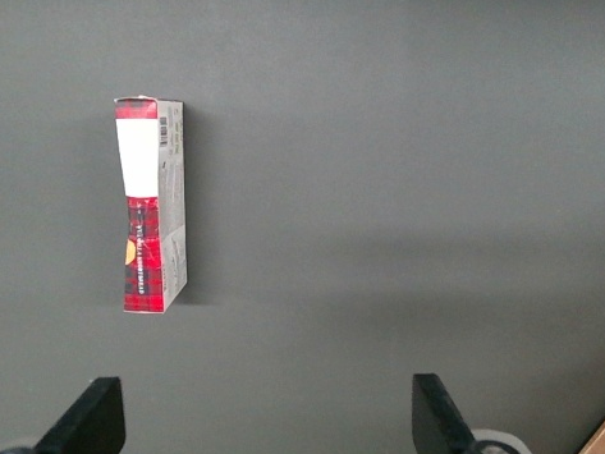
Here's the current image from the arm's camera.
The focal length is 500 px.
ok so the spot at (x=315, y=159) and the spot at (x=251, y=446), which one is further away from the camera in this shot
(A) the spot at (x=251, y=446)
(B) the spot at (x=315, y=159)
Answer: A
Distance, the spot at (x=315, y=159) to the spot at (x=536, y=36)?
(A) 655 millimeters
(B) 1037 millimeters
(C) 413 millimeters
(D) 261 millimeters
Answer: D
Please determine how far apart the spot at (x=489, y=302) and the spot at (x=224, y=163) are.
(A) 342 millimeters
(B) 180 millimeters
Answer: A
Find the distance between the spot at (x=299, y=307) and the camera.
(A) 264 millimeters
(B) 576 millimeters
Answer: B
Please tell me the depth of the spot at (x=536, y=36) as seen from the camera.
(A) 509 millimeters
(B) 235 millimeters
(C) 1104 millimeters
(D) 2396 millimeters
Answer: A
